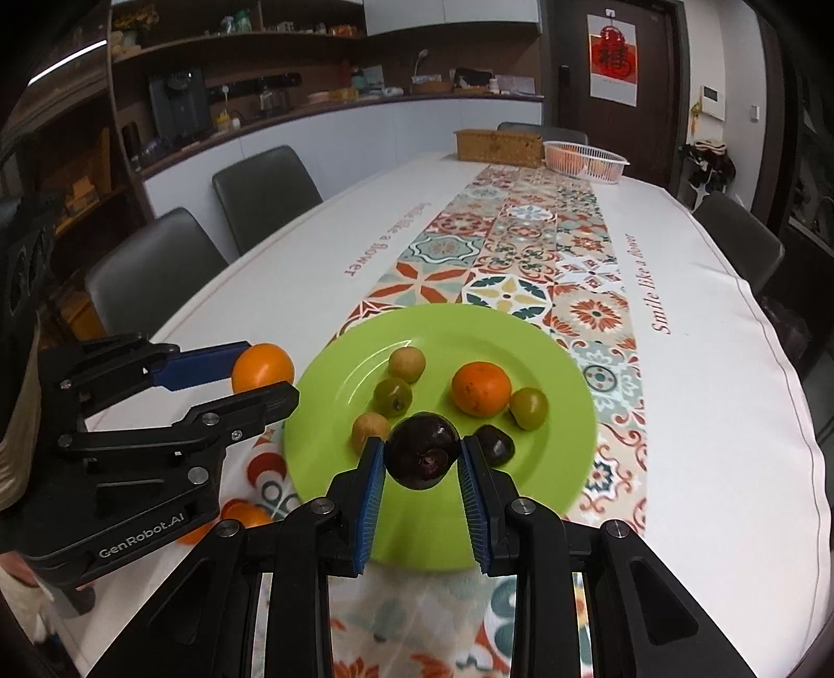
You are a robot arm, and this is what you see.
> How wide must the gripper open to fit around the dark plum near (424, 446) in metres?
0.025 metres.
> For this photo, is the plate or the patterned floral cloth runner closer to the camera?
The plate.
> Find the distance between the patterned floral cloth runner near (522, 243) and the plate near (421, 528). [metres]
0.385 metres.
